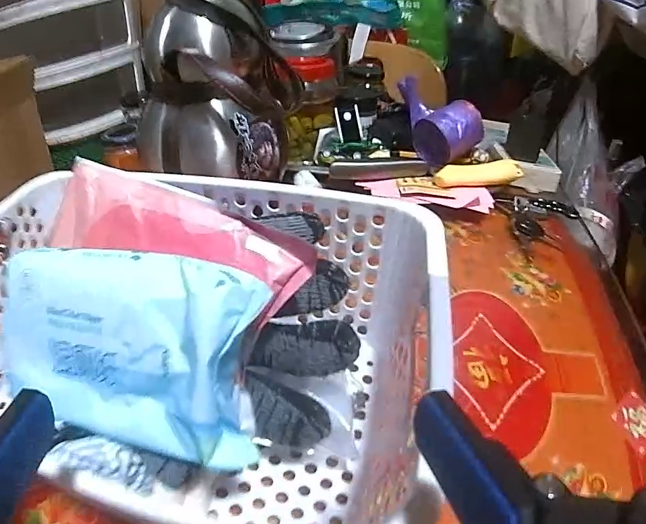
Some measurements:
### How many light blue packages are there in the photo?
One

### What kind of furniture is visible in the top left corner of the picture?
A set of plastic drawers

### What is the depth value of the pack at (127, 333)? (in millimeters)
Around 168 mm

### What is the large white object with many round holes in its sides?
A plastic basket

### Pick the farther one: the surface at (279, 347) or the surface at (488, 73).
The surface at (488, 73)

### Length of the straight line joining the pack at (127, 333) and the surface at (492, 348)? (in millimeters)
Around 288 mm

